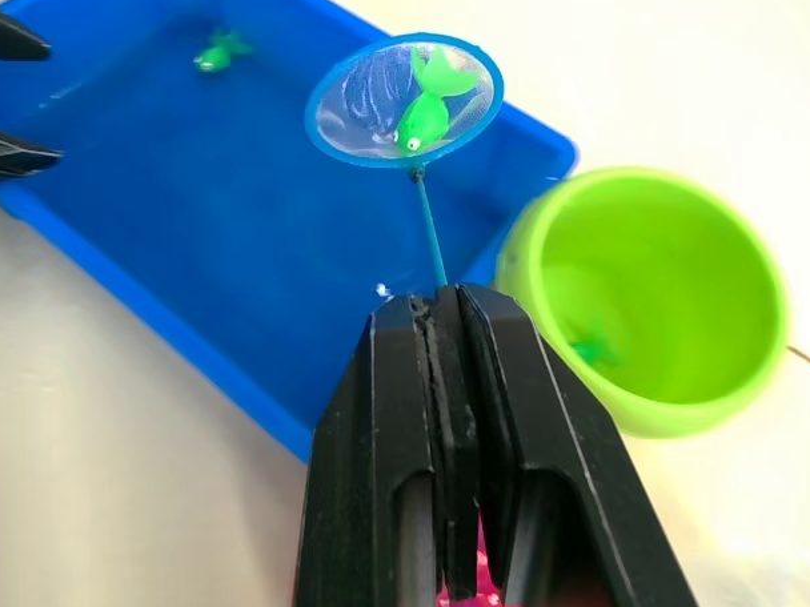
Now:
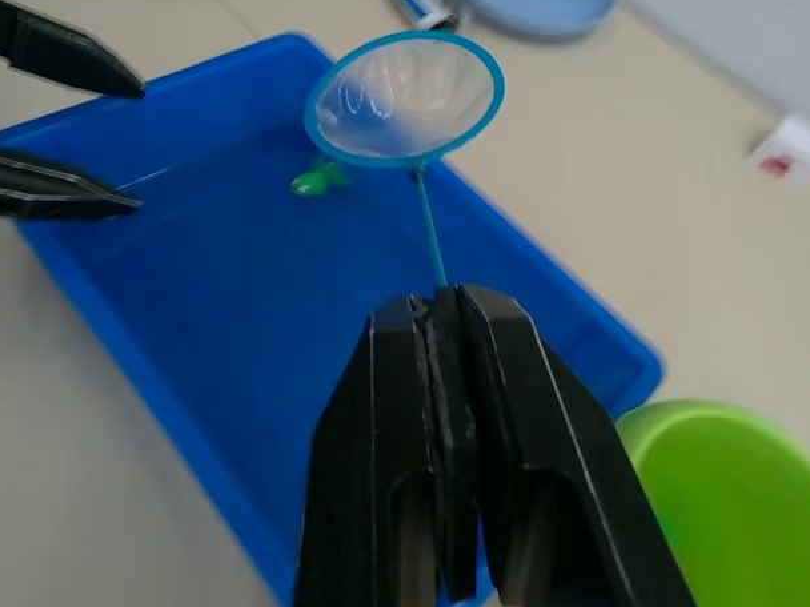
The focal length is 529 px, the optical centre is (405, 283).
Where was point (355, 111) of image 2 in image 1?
moved
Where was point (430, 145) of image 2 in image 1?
moved
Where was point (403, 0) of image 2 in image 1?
out of view
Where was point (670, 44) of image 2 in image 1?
out of view
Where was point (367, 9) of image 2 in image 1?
out of view
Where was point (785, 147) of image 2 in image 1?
out of view
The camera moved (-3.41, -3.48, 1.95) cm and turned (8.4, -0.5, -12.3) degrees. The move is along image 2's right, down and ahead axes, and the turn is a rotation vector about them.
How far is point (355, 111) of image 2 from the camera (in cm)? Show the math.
Same point in image 1: it moved, so can't triangulate
Depth: about 20.1 cm
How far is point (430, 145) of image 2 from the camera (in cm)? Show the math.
Same point in image 1: it moved, so can't triangulate
Depth: about 19.2 cm
